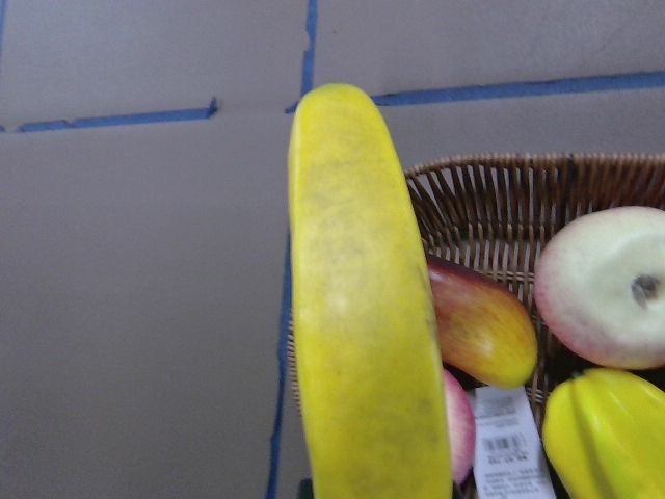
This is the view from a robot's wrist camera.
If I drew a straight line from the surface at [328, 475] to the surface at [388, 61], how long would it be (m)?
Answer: 0.309
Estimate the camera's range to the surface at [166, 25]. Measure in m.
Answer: 0.440
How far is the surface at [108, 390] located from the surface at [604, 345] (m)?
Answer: 0.393
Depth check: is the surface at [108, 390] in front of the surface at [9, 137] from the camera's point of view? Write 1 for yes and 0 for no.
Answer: 1
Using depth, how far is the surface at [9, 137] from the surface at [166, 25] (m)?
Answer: 0.224
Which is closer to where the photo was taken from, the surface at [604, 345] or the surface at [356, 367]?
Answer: surface at [356, 367]
